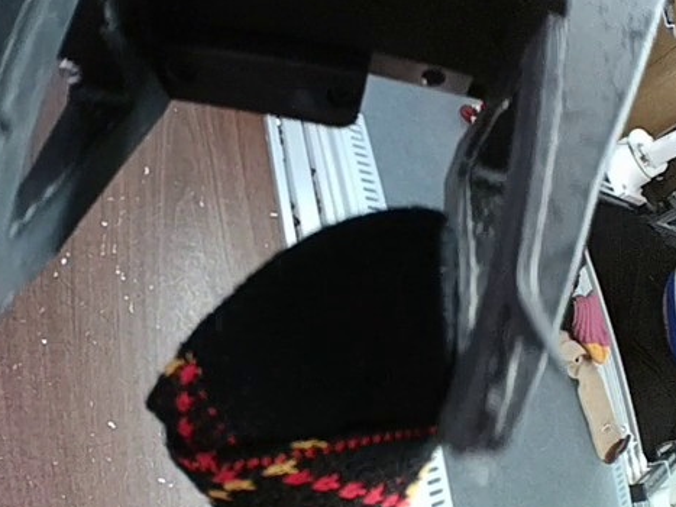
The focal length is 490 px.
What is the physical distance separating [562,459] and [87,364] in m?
0.524

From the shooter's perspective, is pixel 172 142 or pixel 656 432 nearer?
pixel 172 142

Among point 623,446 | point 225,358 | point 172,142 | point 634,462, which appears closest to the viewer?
point 225,358

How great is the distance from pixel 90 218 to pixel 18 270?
0.304 metres

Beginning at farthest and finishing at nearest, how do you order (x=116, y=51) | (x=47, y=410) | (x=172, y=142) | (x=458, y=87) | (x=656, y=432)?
(x=656, y=432), (x=172, y=142), (x=47, y=410), (x=458, y=87), (x=116, y=51)

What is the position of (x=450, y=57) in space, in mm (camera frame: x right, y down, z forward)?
(24, -42, 96)

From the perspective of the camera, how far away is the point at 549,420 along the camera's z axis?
52.9 centimetres

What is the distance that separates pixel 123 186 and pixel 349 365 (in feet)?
1.162

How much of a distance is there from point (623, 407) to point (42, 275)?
2.517 feet

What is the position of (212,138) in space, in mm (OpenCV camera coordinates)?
(-116, -106, 431)

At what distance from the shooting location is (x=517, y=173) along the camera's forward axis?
0.190 feet

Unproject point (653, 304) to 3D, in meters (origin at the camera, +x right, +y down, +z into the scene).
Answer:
(0.658, 0.110, 0.870)

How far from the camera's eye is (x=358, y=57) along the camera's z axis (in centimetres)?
10.1

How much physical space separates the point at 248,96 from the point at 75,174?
4.6cm

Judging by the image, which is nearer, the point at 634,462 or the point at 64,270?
the point at 64,270

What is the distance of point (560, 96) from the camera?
55 mm

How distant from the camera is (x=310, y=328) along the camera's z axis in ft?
0.203

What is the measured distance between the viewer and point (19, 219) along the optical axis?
6.6 centimetres

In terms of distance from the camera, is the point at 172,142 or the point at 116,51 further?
the point at 172,142

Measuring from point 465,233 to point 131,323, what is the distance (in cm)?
29.7

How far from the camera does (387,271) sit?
64 mm

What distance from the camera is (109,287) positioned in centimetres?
32.6

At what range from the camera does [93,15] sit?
0.244 feet
